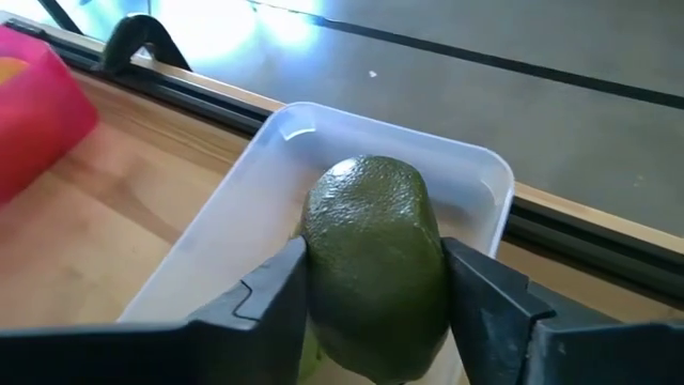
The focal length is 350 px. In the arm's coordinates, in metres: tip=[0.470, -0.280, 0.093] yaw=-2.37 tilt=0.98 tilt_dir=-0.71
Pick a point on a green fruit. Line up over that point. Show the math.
Green fruit: at (376, 292)
Going straight down, the gripper lands at: (381, 253)
Error right in the image ≈ -0.001 m
Error up in the image ≈ -0.017 m
Image right, in the arm's axes = (cos(yaw), sin(yaw)) = (cos(-2.37), sin(-2.37)) = (-0.717, -0.697)
Image up, in the arm's axes = (-sin(yaw), cos(yaw)) = (0.697, -0.717)
Move = error right · image right + error up · image up = -0.001 · (-0.717, -0.697) + (-0.017) · (0.697, -0.717) = (-0.011, 0.013) m
New position = tip + move = (0.470, -0.280) + (-0.011, 0.013) = (0.459, -0.267) m
Length of the move = √((-0.011)² + 0.013²) = 0.017 m
Already lined up (within 0.02 m)? 0.017 < 0.02, so yes
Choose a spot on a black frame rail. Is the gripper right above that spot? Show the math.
Black frame rail: at (637, 263)
Going straight down, the gripper lands at: (381, 253)
Error right in the image ≈ 0.126 m
Error up in the image ≈ 0.024 m (measured parallel to the ground, though from here the point appears below the landing spot)
Image right, in the arm's axes = (cos(yaw), sin(yaw)) = (cos(-2.37), sin(-2.37)) = (-0.717, -0.697)
Image up, in the arm's axes = (-sin(yaw), cos(yaw)) = (0.697, -0.717)
Move = error right · image right + error up · image up = 0.126 · (-0.717, -0.697) + 0.024 · (0.697, -0.717) = (-0.074, -0.105) m
New position = tip + move = (0.470, -0.280) + (-0.074, -0.105) = (0.396, -0.385) m
Length of the move = √((-0.074)² + (-0.105)²) = 0.128 m
Lined up (within 0.02 m)? 0.128 ≥ 0.02, so no
